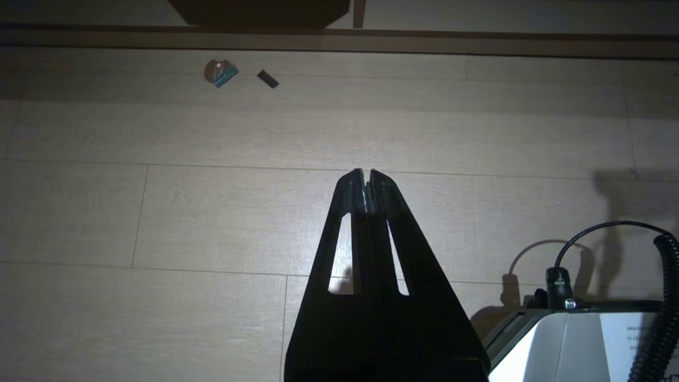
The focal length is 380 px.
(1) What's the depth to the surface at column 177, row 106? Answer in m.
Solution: ~0.750m
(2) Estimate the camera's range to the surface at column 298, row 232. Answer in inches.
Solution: ~27.0in
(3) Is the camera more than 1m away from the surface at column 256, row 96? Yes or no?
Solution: No
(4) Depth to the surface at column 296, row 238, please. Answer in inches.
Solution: ~26.9in
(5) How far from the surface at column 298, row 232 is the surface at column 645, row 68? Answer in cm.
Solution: ~75.2cm
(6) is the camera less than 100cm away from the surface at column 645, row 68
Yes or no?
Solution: Yes
